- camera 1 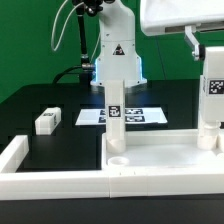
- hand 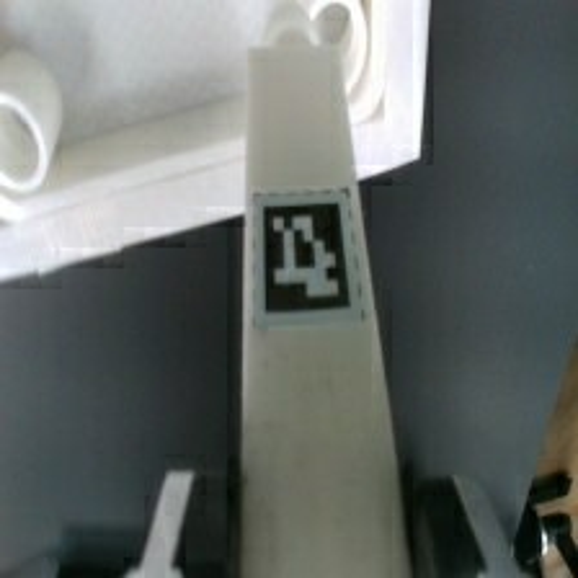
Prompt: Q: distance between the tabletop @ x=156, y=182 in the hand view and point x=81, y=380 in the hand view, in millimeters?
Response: 153mm

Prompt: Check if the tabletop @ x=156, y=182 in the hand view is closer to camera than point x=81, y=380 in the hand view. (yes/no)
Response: Yes

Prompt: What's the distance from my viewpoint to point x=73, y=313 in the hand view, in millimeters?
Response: 292mm

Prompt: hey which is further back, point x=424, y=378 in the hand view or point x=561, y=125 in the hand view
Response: Point x=424, y=378 in the hand view

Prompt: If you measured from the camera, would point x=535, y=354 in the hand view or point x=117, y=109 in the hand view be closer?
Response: Point x=117, y=109 in the hand view

